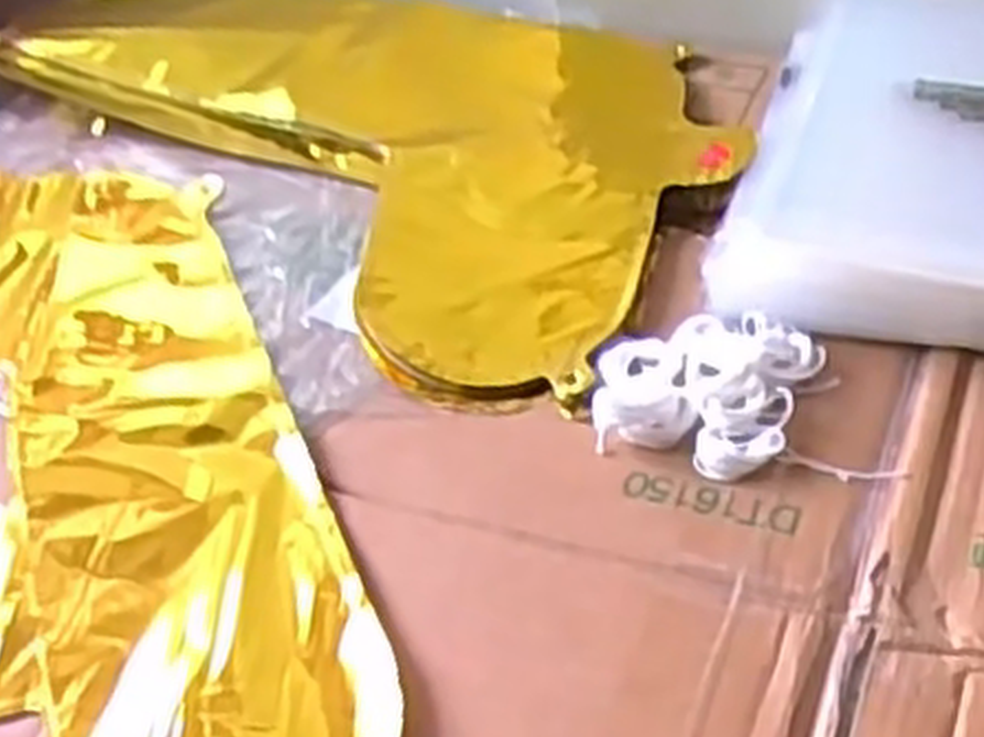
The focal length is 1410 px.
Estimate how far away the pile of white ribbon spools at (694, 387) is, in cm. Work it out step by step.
Endpoints: (594, 366), (823, 366)
Real span ≈ 8.7 cm
Span in the image = 823 - 594 = 229 px
Depth = focal length · real span / span in the image = 1410 · 8.7 / 229 = 53.6 cm
